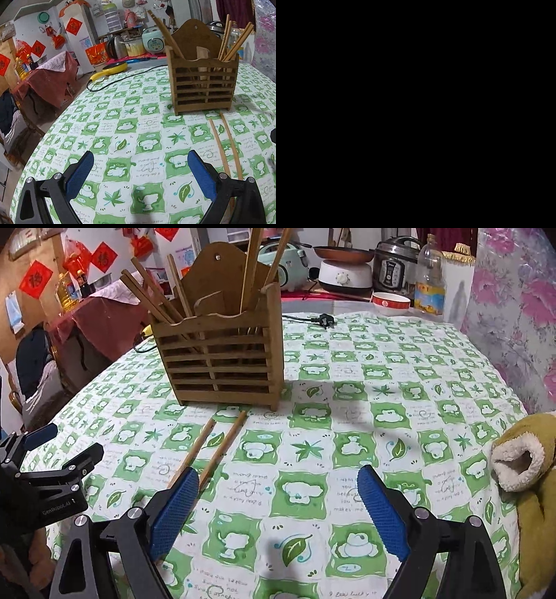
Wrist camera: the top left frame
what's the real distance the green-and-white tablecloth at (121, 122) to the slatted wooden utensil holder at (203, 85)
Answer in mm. It comes to 185mm.
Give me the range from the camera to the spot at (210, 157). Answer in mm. Approximately 142mm.
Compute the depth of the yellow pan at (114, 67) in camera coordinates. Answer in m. I'd estimate 0.606m.
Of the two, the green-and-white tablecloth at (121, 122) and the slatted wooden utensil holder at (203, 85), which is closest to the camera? Should be the slatted wooden utensil holder.
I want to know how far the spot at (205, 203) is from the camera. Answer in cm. Estimated at 9.1cm.
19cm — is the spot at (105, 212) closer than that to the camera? yes
